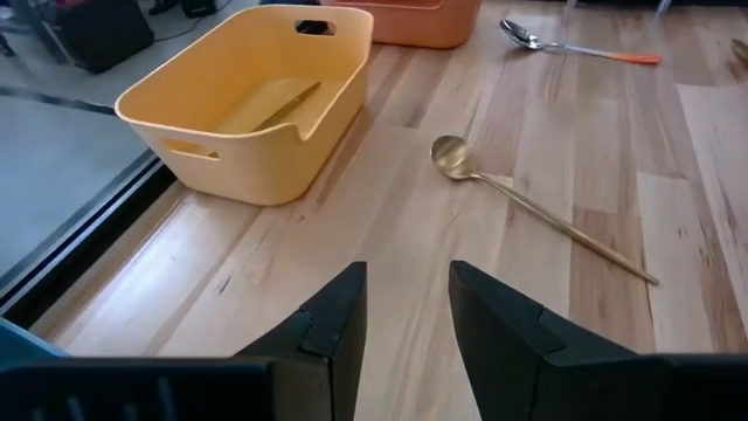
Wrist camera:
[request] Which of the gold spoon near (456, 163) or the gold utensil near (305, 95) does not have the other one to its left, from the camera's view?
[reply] the gold utensil
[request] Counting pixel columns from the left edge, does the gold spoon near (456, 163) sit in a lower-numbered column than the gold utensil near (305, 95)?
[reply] no
